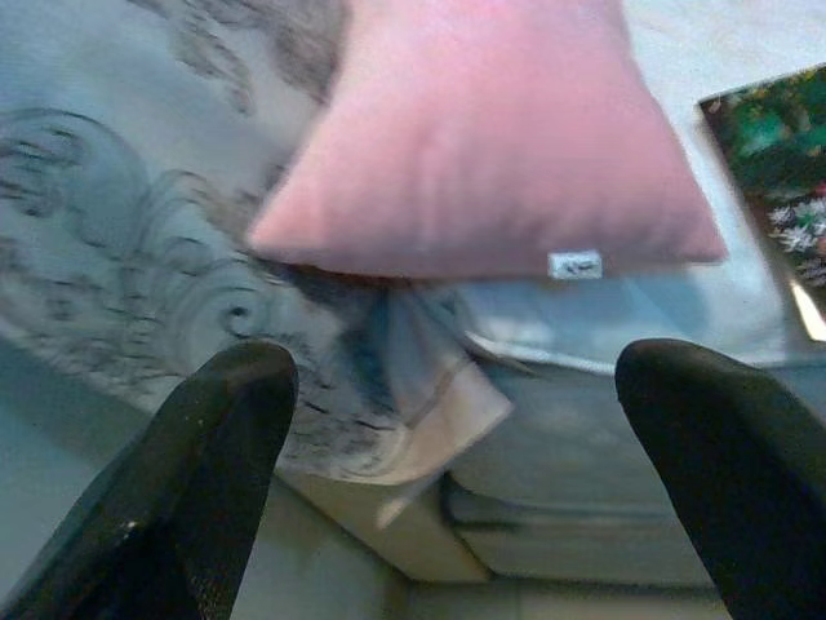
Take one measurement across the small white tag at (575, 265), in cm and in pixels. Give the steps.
Real span ≈ 3.4 cm
Edge pixels: (548, 267), (601, 264)
Span in pixels = sqrt((601 - 548)^2 + (267 - 264)^2) = 53 px
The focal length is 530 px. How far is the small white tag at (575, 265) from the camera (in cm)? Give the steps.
Depth = focal length * real span / span in pixels = 530 * 3.4 / 53 = 34.0 cm
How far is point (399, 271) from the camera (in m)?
0.360
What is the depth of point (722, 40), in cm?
56.1
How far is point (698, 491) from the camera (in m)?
0.080
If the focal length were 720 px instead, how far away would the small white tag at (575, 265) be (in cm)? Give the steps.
Depth = focal length * real span / span in pixels = 720 * 3.4 / 53 = 46.2 cm
